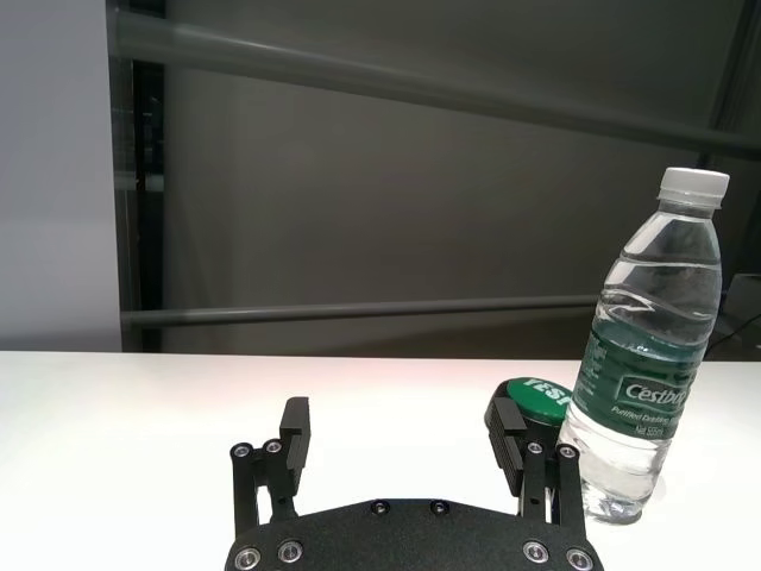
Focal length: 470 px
Query: So how far away from us is the bottle in this picture?
Result: about 25 cm
Query: Let me know the depth of the green button.
Result: about 36 cm
Query: Next: overall length of the bottle.
Result: about 22 cm
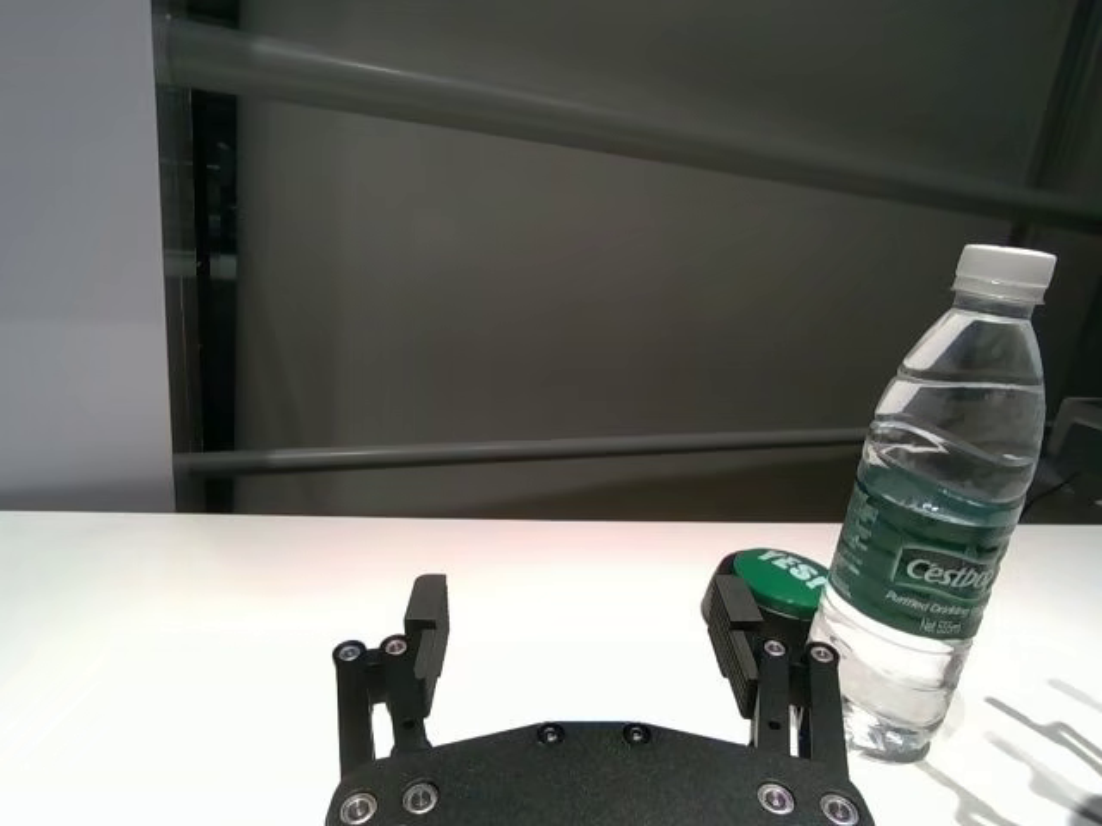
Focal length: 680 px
Query: So how far away from us is the horizontal rail located at column 212, row 59 in this picture?
Result: about 48 cm
Query: Let me know the depth of the bottle.
Result: about 25 cm
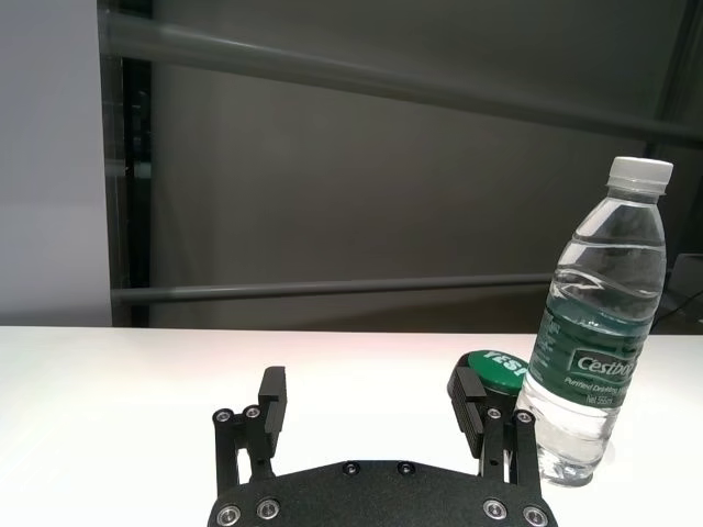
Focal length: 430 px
Query: So how far away from us is the bottle in this picture?
Result: about 25 cm
Query: Let me know the depth of the green button.
Result: about 36 cm
